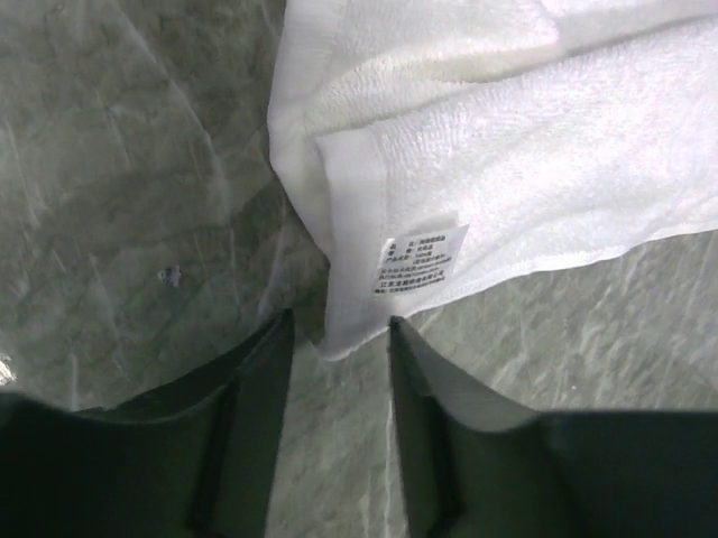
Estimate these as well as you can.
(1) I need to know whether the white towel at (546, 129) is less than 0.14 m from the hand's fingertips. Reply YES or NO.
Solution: YES
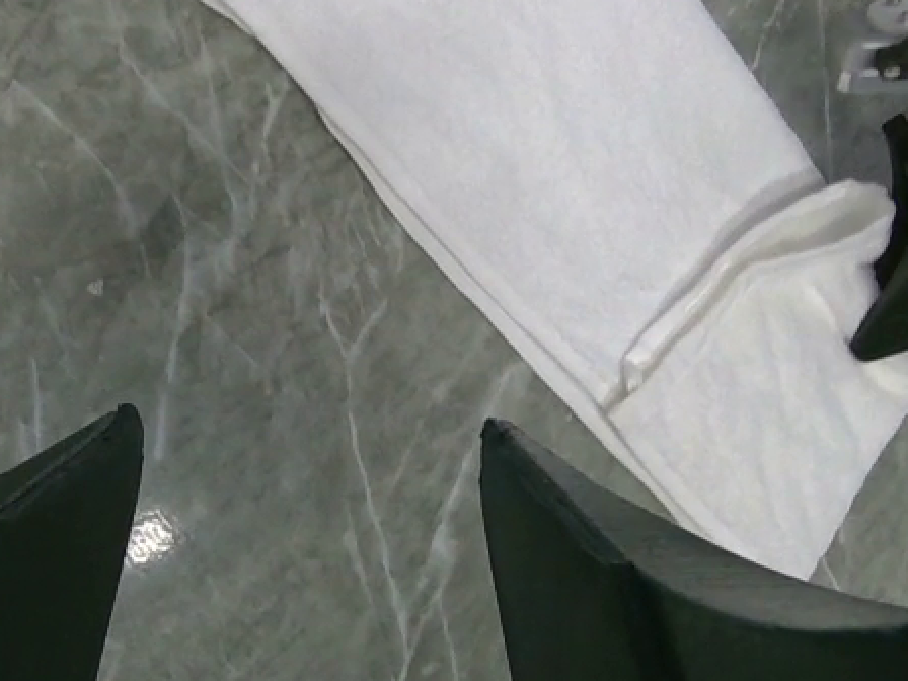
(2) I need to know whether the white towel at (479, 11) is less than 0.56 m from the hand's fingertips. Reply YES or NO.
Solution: YES
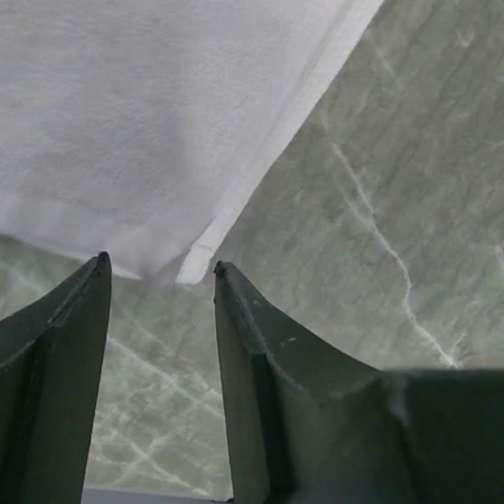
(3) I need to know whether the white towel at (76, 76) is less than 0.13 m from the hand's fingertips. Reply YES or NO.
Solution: YES
